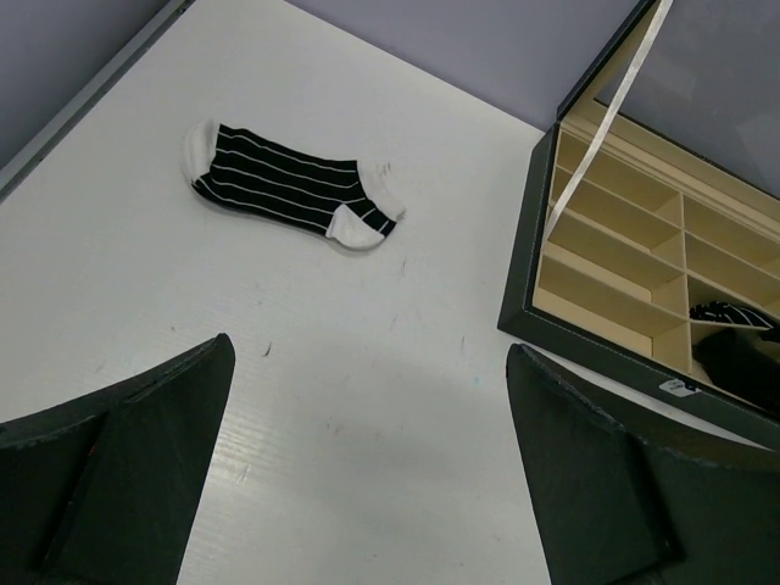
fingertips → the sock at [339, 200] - 11.8 inches.
